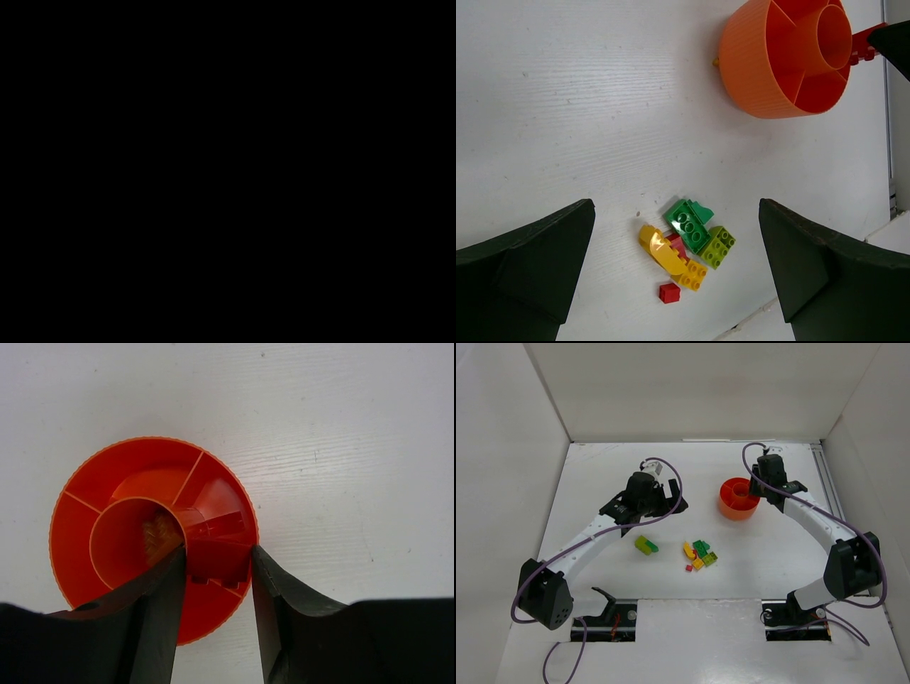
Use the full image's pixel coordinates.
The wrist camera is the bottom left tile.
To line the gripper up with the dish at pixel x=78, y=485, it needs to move 10cm to the left.
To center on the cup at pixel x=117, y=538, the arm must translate left.
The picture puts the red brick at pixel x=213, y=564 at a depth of 15cm.
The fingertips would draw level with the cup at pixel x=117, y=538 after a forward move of 3cm.
